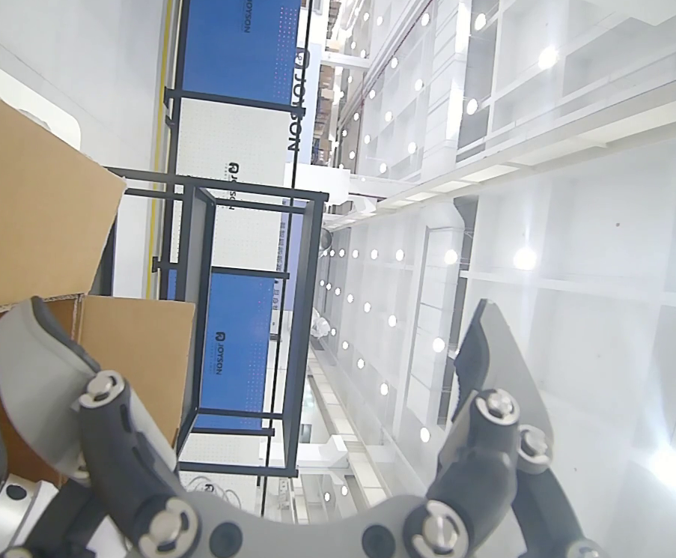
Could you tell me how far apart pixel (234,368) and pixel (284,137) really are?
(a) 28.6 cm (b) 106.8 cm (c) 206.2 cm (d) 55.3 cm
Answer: c
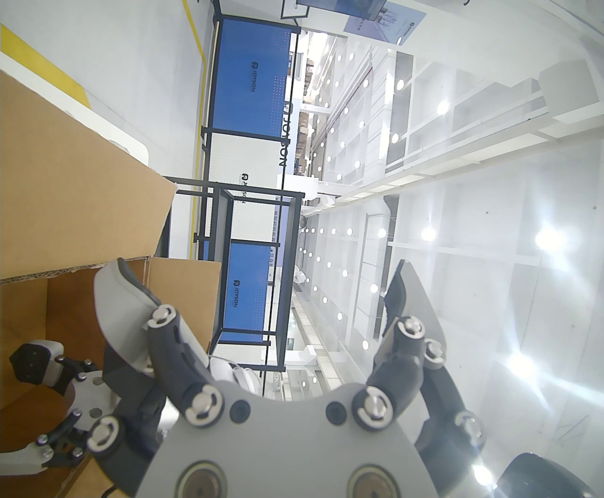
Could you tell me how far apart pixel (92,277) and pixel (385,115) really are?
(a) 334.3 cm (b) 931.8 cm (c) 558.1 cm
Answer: c
